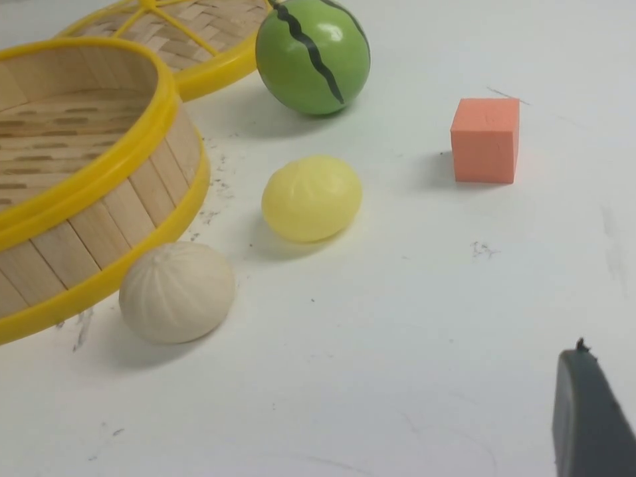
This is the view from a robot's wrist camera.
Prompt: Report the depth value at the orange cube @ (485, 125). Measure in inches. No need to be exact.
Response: Approx. 12 in.

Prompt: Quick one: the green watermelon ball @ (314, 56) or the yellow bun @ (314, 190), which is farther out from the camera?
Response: The green watermelon ball.

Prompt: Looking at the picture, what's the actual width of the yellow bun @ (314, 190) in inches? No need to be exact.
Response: Approx. 2 in.

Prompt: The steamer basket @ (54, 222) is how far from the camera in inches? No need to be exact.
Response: Approx. 11 in.

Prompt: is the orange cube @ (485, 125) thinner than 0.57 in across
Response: Nope.

